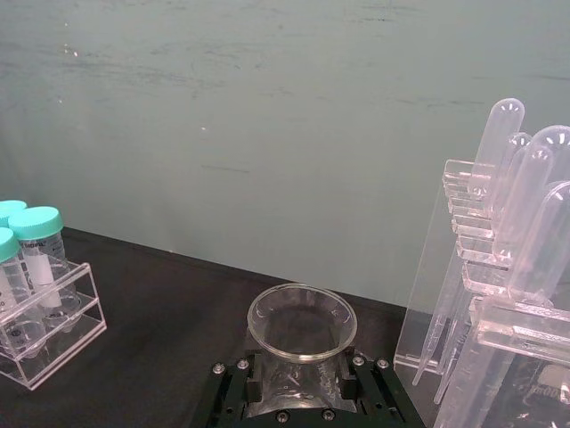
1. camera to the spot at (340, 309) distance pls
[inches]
6.0
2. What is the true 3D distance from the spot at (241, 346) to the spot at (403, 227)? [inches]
20.0
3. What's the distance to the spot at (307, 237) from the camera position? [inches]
32.2
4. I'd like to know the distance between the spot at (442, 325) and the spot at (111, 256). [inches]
15.0
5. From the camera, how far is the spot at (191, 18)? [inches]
26.3
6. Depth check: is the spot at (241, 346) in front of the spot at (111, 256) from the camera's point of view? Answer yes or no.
Yes
